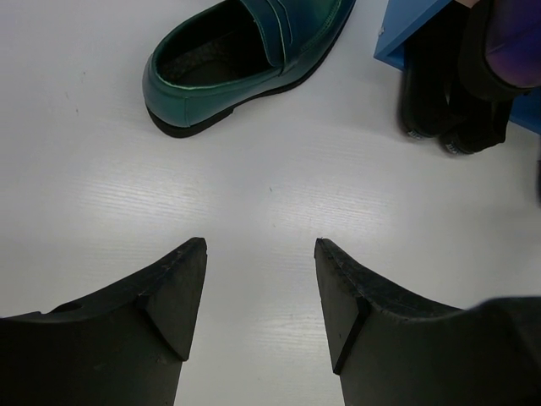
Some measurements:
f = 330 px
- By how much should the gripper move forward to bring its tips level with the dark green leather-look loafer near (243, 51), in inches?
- About 11.1 inches along the axis.
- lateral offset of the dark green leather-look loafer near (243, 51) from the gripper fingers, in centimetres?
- From here, 2.6 centimetres to the left.
